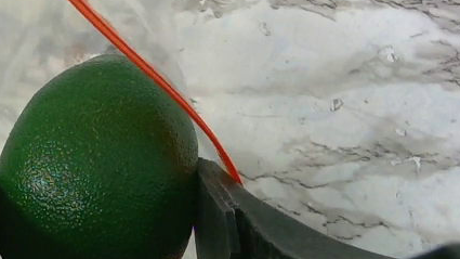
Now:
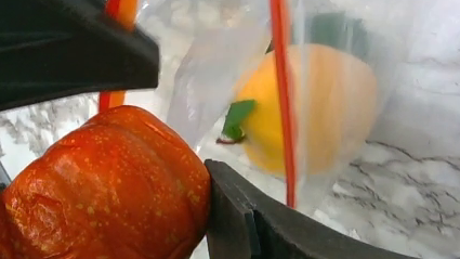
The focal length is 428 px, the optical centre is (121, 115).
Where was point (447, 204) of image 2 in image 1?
hidden
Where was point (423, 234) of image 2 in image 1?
hidden
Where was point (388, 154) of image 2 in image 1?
hidden
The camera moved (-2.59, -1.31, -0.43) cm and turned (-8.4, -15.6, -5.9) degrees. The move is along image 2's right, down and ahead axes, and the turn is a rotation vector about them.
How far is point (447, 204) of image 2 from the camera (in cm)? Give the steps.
Match in image 1: hidden, so can't triangulate
Depth by eye: about 27.0 cm
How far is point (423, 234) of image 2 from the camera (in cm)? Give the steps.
Match in image 1: hidden, so can't triangulate
Depth by eye: about 27.7 cm
